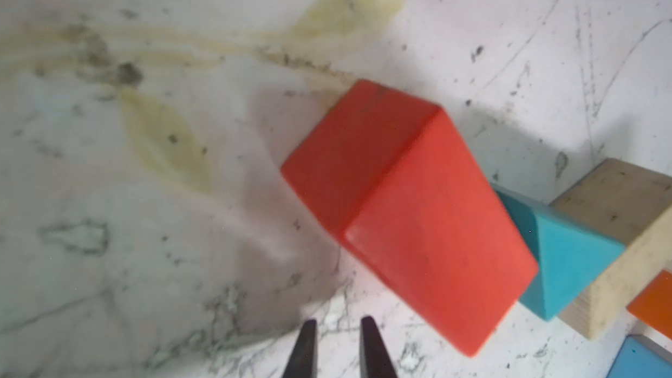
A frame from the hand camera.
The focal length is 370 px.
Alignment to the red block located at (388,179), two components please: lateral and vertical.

Right 0.8 cm and up 5.3 cm.

